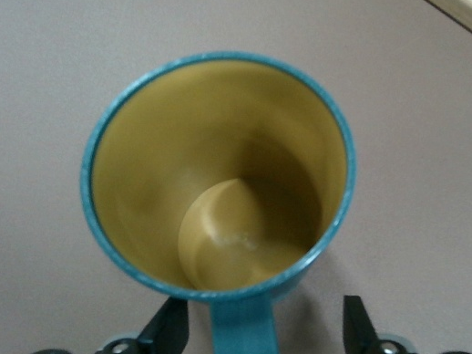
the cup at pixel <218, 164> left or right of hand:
left
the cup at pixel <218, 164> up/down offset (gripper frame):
73 millimeters up
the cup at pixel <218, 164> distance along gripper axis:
18 millimeters
